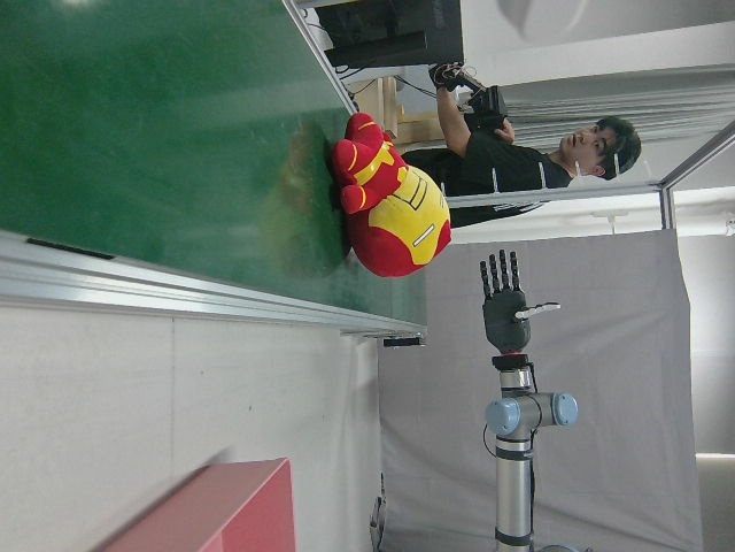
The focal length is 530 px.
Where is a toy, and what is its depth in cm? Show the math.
Location: (396, 209)
Edge pixels: (348, 230), (413, 167)
Size in pixels = sqrt((413 - 348)**2 + (230 - 167)**2) = 91 px
Actual size ~ 10.3 cm
Depth = focal length * actual size / size in pixels = 530 * 10.3 / 91 = 60.0 cm
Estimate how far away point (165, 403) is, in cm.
59.2
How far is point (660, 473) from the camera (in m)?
1.518
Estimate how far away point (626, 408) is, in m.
1.557
